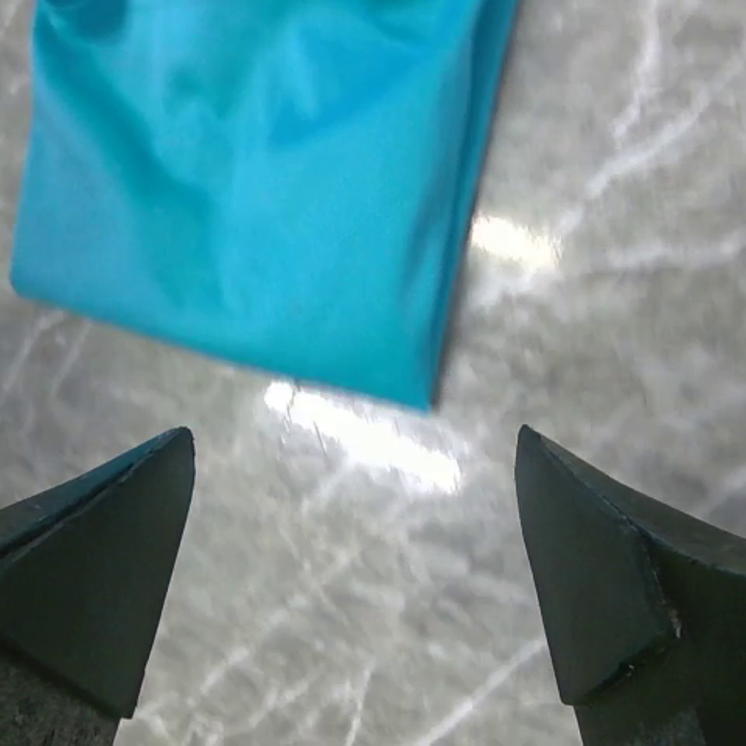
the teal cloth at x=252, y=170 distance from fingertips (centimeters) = 16.0
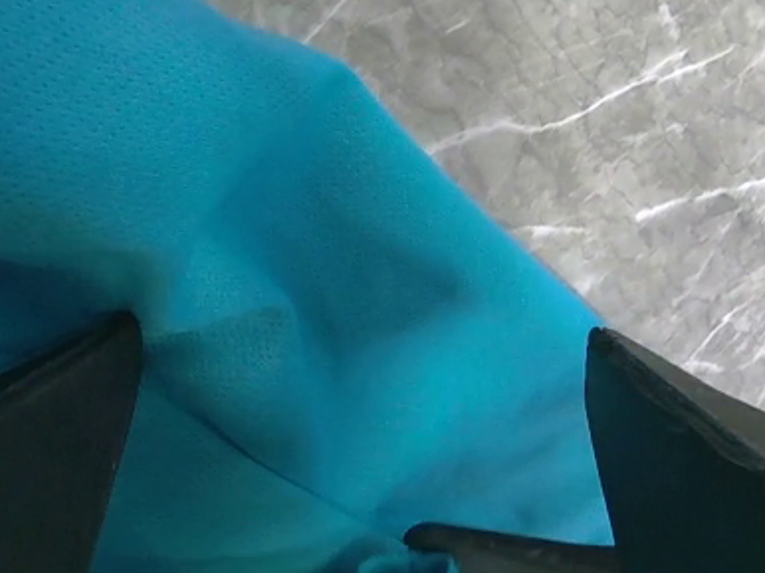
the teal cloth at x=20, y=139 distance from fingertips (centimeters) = 6.9
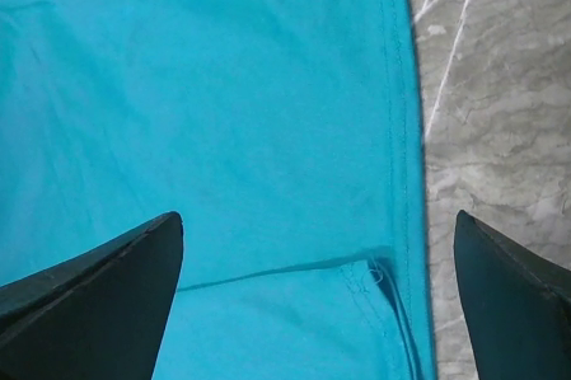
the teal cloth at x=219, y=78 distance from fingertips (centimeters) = 18.4
